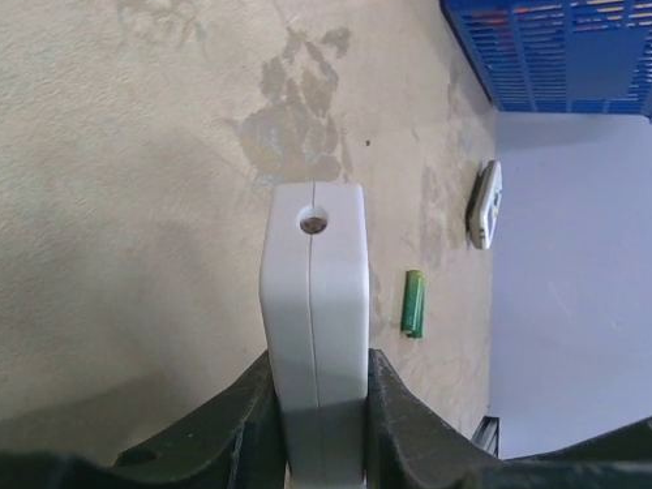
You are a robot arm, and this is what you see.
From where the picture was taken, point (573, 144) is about 74 centimeters away.
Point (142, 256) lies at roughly 14 centimeters from the camera.
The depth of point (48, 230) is 12 centimeters.
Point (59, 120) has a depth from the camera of 12 centimeters.
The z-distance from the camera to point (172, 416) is 15 centimeters.
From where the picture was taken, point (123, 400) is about 13 centimeters away.
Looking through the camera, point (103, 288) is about 13 centimeters away.
